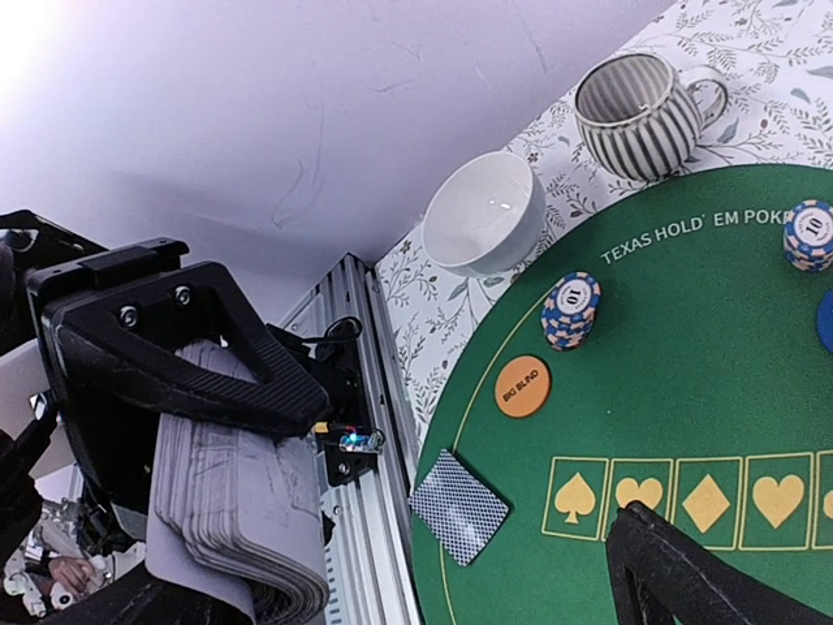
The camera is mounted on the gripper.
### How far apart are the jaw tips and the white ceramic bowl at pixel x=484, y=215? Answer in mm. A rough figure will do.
349

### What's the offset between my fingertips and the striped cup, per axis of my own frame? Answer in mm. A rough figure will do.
155 to the right, 96 up and 233 forward

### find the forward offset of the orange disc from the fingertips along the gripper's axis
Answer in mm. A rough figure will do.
214

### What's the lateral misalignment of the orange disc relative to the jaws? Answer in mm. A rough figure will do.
80 to the right

